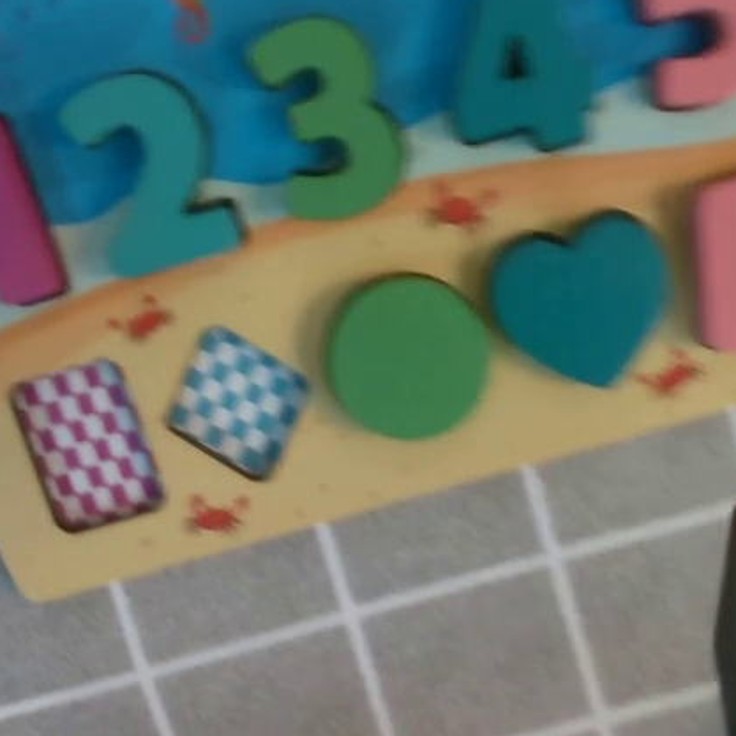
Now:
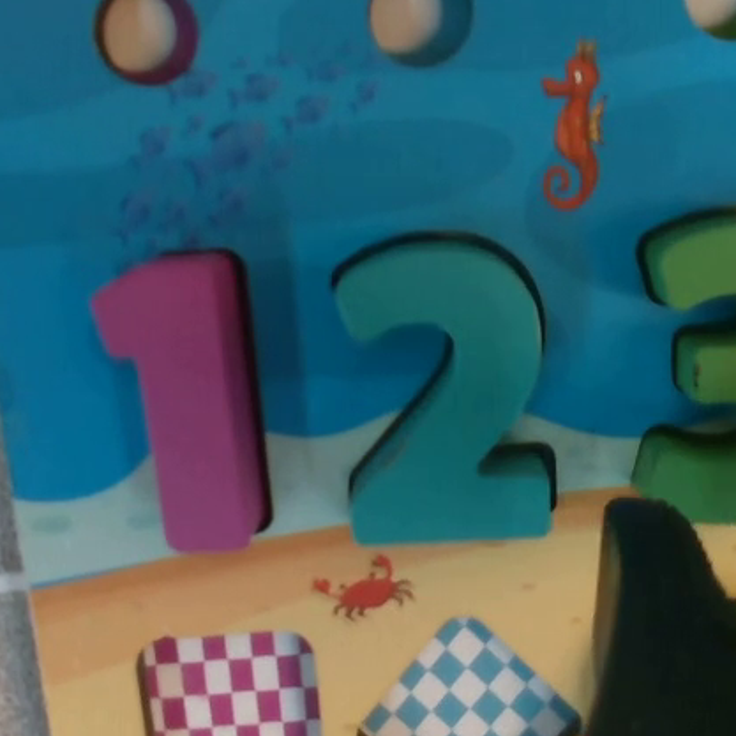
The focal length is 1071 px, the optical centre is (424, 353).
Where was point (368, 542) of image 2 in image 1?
[128, 277]
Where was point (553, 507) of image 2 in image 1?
[242, 235]
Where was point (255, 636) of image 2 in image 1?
[85, 371]
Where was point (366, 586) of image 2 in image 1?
[144, 318]
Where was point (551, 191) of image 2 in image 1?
[183, 33]
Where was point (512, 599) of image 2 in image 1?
[236, 306]
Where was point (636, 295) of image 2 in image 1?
[254, 88]
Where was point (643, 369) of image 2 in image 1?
[273, 135]
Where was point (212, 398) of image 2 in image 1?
[1, 200]
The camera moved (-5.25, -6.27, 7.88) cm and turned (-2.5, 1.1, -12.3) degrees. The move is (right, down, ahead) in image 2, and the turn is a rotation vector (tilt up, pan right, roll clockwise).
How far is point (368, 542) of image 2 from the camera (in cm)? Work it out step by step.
In image 1: (128, 277)
Lens distortion: small
Without the rotation = (128, 277) rotated by (2.5, -1.1, 12.3) degrees = (133, 165)
Parallax in y = 165 - 542 = -377 px
Pixels from centre = 165 - 353 = -188 px
Depth = (focal length * move down - pixels from centre * move ahead) / parallax = (1071 * (-6.27) - (-188) * 7.88) / (-377) = (-6715.17 - (-1481.44)) / (-377) = -5233.73 / (-377) = 13.9 cm
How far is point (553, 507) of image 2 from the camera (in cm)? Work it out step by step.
In image 1: (242, 235)
Lens distortion: small
Without the rotation = (242, 235) rotated by (2.5, -1.1, 12.3) degrees = (254, 149)
Parallax in y = 149 - 507 = -358 px
Pixels from centre = 149 - 353 = -204 px
Depth = (focal length * move down - pixels from centre * move ahead) / parallax = (1071 * (-6.27) - (-204) * 7.88) / (-358) = (-6715.17 - (-1607.52)) / (-358) = -5107.65 / (-358) = 14.3 cm
